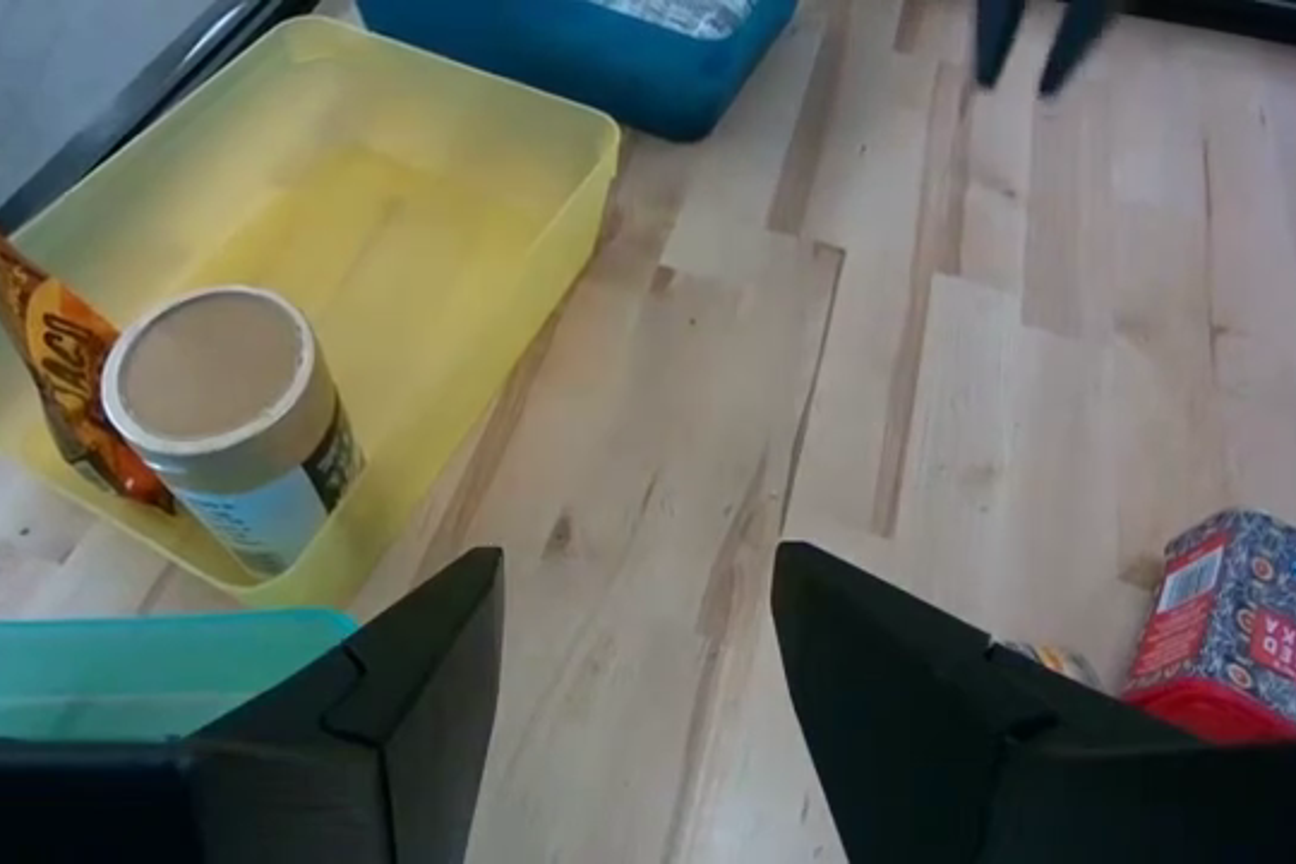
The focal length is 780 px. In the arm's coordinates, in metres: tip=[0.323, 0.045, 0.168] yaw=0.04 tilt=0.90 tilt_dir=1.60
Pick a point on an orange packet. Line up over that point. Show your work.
Orange packet: at (54, 349)
Going straight down, the gripper lands at: (595, 777)
Offset right in the image: about -0.179 m
Offset up in the image: about 0.117 m
Image right, in the arm's axes = (cos(yaw), sin(yaw)) = (cos(0.04), sin(0.04)) = (0.999, 0.040)
Image up, in the arm's axes = (-sin(yaw), cos(yaw)) = (-0.040, 0.999)
Move = offset right * image right + offset up * image up = -0.179 * (0.999, 0.040) + 0.117 * (-0.040, 0.999) = (-0.184, 0.110) m
Goal = tip + move = (0.323, 0.045) + (-0.184, 0.110) = (0.139, 0.155) m
Length of the move = sqrt((-0.184)^2 + 0.110^2) = 0.214 m
Already lined up (within 0.02 m)? 0.214 >= 0.02, so no
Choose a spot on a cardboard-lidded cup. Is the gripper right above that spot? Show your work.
Cardboard-lidded cup: at (224, 426)
Going straight down, the gripper lands at: (595, 777)
Offset right in the image: about -0.102 m
Offset up in the image: about 0.071 m
Image right, in the arm's axes = (cos(yaw), sin(yaw)) = (cos(0.04), sin(0.04)) = (0.999, 0.040)
Image up, in the arm's axes = (-sin(yaw), cos(yaw)) = (-0.040, 0.999)
Move = offset right * image right + offset up * image up = -0.102 * (0.999, 0.040) + 0.071 * (-0.040, 0.999) = (-0.105, 0.067) m
Goal = tip + move = (0.323, 0.045) + (-0.105, 0.067) = (0.218, 0.112) m
Length of the move = sqrt((-0.105)^2 + 0.067^2) = 0.125 m
Lined up (within 0.02 m)? 0.125 >= 0.02, so no
